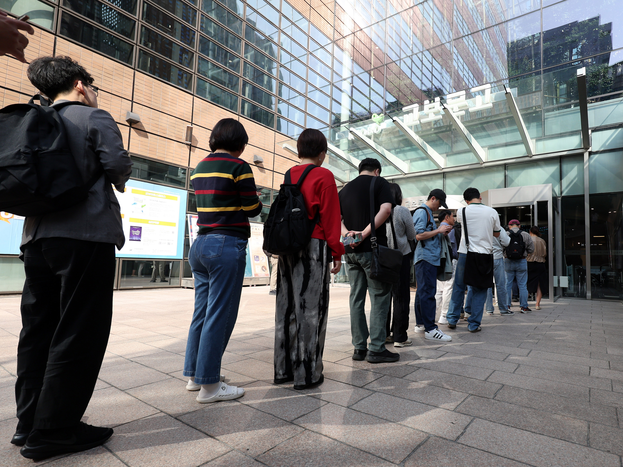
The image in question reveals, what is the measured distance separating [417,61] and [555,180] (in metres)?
7.73

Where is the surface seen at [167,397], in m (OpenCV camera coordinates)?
(-0.89, 1.02, 2.32)

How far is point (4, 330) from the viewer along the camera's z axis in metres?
4.54

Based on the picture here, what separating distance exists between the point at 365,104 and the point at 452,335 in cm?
1459

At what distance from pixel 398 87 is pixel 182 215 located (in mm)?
10604

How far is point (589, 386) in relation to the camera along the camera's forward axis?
2594 millimetres

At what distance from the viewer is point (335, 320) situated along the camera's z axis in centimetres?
565

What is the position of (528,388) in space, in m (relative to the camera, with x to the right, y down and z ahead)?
(1.50, 1.08, 2.52)

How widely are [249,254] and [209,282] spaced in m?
11.1

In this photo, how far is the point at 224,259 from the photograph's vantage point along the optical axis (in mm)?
2251

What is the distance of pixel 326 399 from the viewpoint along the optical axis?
2.27 meters

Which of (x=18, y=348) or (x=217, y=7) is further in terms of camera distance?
(x=217, y=7)

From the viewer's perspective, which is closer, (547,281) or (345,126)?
(547,281)

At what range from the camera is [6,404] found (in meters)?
2.22

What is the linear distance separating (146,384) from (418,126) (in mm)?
11237

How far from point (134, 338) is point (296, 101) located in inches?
629

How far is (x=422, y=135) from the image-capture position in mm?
12181

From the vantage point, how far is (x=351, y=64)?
1828cm

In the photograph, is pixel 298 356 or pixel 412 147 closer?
pixel 298 356

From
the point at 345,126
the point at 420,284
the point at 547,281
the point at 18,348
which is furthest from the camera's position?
the point at 345,126

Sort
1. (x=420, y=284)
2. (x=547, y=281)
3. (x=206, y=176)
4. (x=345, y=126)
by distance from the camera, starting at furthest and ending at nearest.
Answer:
1. (x=345, y=126)
2. (x=547, y=281)
3. (x=420, y=284)
4. (x=206, y=176)

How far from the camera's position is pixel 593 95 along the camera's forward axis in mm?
10664

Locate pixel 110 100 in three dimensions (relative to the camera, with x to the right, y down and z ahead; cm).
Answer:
(-578, -384, 1085)
